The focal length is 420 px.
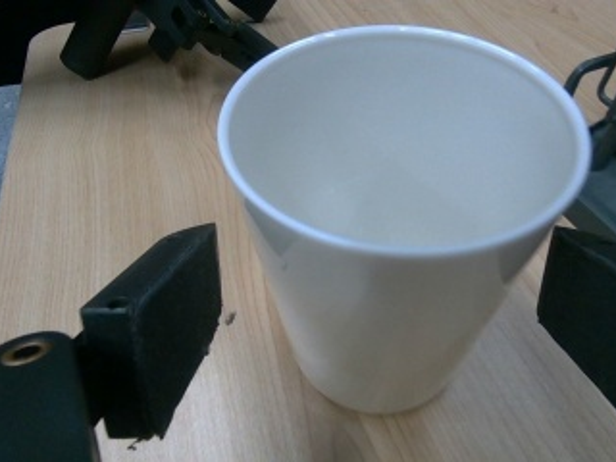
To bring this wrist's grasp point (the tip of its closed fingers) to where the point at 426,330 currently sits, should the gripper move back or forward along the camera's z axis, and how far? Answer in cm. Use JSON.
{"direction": "back", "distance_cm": 1.8}

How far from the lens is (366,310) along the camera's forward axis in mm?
87

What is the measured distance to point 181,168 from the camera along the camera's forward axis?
233mm

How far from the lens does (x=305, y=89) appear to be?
0.12 meters

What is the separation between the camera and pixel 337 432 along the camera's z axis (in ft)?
0.46

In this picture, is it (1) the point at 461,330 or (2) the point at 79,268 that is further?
(2) the point at 79,268

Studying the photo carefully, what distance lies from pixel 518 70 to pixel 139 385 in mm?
106

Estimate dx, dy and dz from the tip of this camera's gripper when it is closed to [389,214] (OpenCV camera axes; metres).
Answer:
(0.011, -0.012, 0.030)

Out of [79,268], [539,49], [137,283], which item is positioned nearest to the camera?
[137,283]

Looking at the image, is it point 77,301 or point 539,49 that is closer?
point 77,301

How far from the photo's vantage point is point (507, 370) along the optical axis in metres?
0.15

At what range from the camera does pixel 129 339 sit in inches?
2.56

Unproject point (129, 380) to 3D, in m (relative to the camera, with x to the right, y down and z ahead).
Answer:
(-0.028, 0.023, 0.067)

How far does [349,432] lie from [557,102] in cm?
11.7

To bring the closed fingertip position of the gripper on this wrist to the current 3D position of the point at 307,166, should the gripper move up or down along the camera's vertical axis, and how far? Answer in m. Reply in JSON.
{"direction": "up", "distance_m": 0.026}

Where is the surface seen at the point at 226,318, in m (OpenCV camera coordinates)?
(-0.033, 0.035, 0.172)

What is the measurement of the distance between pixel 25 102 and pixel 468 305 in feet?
1.03

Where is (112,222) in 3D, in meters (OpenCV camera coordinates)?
(-0.095, -0.004, 0.211)

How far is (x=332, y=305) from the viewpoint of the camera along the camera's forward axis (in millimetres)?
90

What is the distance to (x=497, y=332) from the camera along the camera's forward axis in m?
0.16

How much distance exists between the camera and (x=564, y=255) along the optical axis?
0.271ft

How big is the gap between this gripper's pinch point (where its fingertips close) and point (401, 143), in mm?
40

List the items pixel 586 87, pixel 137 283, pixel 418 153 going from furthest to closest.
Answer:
pixel 586 87 → pixel 418 153 → pixel 137 283

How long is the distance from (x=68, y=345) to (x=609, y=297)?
90mm

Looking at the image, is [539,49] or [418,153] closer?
[418,153]

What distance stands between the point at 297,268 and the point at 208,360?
93 mm

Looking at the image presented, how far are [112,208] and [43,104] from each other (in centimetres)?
12.3
